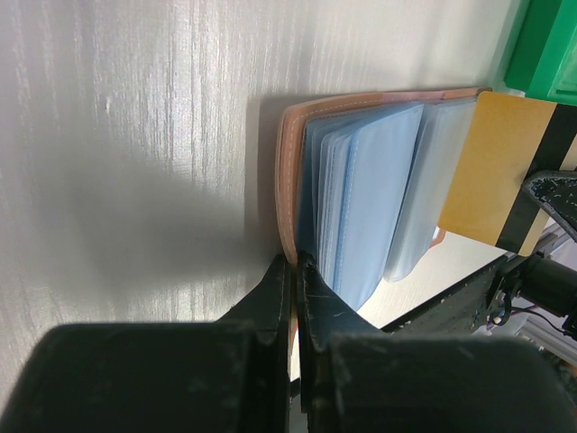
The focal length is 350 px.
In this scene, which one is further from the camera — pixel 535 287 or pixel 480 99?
pixel 535 287

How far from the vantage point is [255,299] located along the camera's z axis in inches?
3.70

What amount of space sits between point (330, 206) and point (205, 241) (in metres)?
0.045

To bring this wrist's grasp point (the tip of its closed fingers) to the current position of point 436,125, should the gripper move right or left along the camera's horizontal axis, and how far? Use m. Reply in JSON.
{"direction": "right", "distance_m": 0.064}

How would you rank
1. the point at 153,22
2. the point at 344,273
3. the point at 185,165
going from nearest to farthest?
the point at 153,22 < the point at 185,165 < the point at 344,273

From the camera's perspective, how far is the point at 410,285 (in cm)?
26.3

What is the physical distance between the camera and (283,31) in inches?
4.12

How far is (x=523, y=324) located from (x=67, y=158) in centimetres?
59.1

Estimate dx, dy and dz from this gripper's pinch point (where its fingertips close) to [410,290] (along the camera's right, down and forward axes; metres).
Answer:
(0.089, 0.036, 0.118)

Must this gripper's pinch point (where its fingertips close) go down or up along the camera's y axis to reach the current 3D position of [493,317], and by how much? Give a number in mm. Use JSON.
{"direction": "down", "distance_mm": 114}

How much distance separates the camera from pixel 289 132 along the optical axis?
0.112 m

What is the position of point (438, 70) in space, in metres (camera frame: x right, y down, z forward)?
(0.068, -0.069, 0.164)

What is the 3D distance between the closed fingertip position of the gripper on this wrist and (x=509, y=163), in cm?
13.5

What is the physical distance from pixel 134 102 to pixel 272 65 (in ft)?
0.141

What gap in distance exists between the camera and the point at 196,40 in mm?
90

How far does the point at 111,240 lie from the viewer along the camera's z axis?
0.099 meters

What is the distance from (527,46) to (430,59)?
0.079 metres

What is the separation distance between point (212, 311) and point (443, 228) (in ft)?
0.508

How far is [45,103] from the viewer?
76 mm

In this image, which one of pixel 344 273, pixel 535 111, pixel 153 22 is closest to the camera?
pixel 153 22

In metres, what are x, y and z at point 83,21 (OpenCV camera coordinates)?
(-0.044, -0.042, 0.074)

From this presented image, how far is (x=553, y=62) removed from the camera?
0.171 meters

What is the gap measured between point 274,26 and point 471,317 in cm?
42.2

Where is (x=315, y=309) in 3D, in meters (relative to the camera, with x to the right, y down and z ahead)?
(0.005, 0.023, 0.086)

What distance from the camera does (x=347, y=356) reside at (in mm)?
32

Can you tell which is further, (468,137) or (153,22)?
(468,137)
